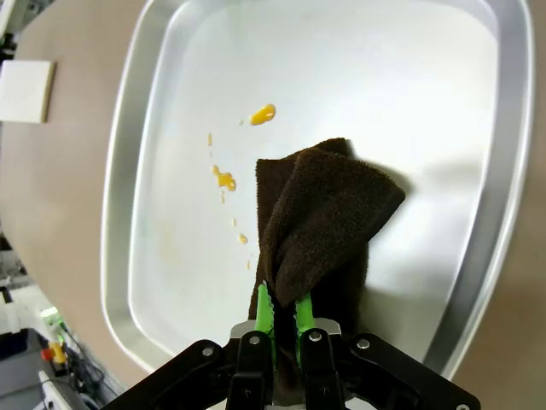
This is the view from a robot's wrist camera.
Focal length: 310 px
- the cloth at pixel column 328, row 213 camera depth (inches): 5.3
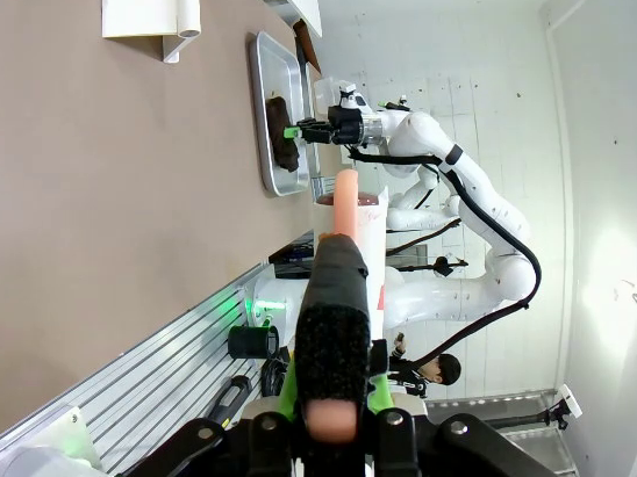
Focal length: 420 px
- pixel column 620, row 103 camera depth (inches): 92.5
